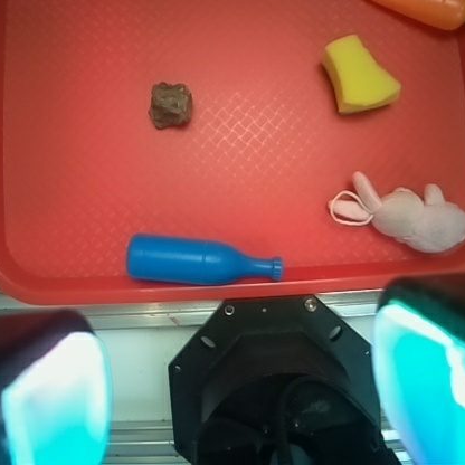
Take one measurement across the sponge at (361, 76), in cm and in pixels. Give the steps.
Actual size ≈ 6.3 cm
Endpoints: (348, 36), (373, 108)
Size in pixels = √((373 - 348)² + (108 - 36)²) = 76 px
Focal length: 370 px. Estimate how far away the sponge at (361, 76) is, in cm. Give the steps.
Depth = focal length · actual size / size in pixels = 370 · 6.3 / 76 = 30.7 cm
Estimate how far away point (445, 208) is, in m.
0.29
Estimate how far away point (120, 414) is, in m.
0.29
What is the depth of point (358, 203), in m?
0.30
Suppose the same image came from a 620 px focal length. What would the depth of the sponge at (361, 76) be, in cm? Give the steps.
Depth = focal length · actual size / size in pixels = 620 · 6.3 / 76 = 51.4 cm
